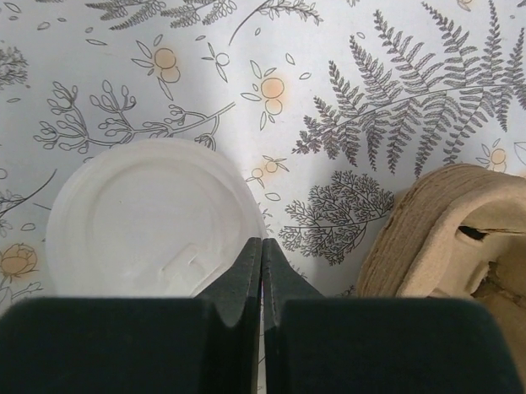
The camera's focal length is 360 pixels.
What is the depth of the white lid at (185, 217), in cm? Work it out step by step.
True span: about 11.2 cm
Opposite edges: (50, 217), (261, 217)
Apparent span = 261 - 50 = 211 px
Depth = focal length * true span / apparent span = 360 * 11.2 / 211 = 19.1 cm
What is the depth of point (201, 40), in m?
0.19
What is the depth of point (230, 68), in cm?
19.2
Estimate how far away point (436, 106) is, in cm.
21.9
